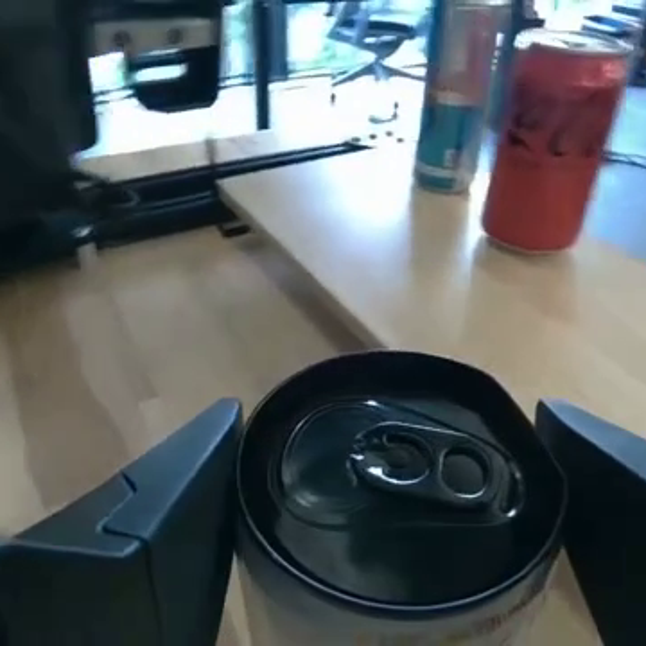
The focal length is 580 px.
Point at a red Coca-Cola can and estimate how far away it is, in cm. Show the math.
Location: (567, 70)
Edge pixels: (534, 250), (575, 33)
Size in pixels = √((575 − 534)² + (250 − 33)²) = 221 px
Real size ≈ 12.2 cm
Distance = focal length × real size ÷ size in pixels = 580 × 12.2 ÷ 221 = 32.0 cm
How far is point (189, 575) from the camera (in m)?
0.074
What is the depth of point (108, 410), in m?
0.311
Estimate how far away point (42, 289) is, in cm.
39.5
